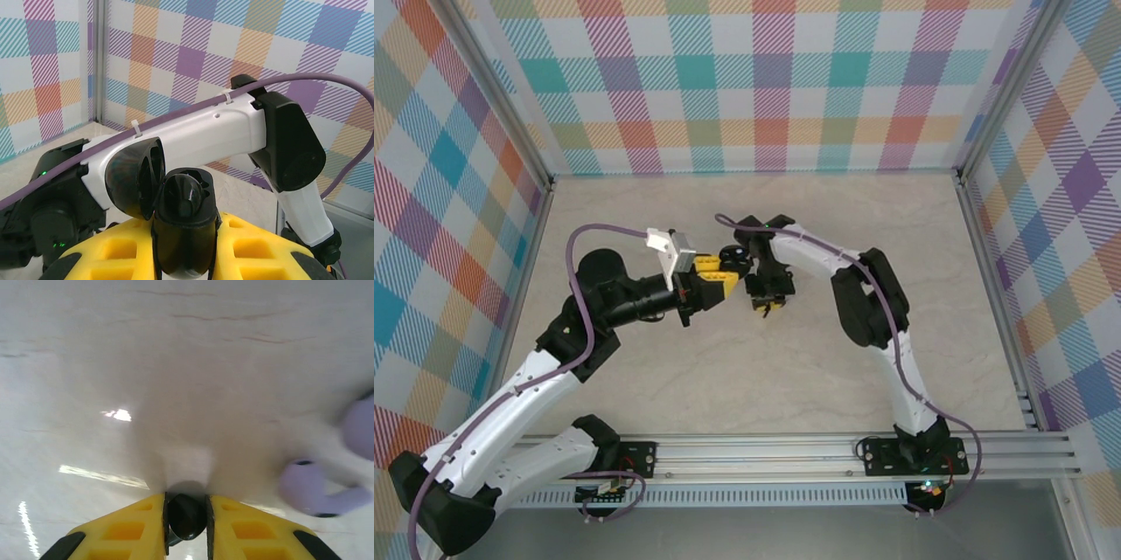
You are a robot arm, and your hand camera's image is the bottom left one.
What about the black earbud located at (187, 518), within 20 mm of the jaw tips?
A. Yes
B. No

A

